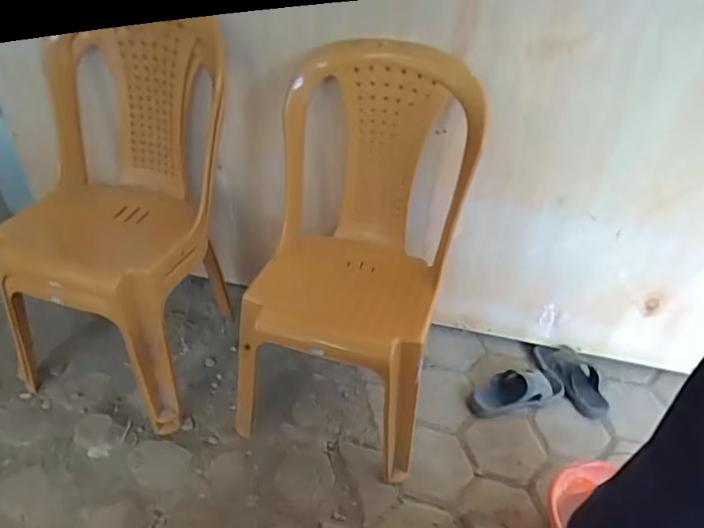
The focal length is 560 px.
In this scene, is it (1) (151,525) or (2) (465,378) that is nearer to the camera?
(1) (151,525)

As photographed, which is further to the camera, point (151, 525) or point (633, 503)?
point (151, 525)

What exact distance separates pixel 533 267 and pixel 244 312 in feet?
2.32

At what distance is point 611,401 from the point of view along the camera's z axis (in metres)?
1.52

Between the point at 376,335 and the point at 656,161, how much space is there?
685 millimetres

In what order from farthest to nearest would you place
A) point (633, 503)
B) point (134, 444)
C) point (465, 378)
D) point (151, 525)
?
point (465, 378) > point (134, 444) > point (151, 525) > point (633, 503)

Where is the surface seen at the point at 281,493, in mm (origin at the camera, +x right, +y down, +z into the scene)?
(-162, 530, 1294)

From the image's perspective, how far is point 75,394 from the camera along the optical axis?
1.43 metres

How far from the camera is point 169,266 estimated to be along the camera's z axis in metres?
1.34

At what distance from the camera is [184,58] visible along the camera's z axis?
1222 mm

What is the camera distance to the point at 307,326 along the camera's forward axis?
1.23 metres

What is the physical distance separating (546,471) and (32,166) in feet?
5.08

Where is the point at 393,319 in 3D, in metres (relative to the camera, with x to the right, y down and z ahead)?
(0.095, 0.128, 1.283)

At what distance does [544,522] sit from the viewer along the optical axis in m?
1.25

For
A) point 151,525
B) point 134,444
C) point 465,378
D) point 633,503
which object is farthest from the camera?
point 465,378

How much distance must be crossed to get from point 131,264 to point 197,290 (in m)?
0.43

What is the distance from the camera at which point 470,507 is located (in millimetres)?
1296

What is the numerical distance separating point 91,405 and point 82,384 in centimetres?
7.1

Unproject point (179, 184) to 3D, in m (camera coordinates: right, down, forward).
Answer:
(-0.429, -0.197, 1.391)

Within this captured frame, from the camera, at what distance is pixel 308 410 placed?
4.729 feet

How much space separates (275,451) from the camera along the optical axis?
1.36m

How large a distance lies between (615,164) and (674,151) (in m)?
0.11
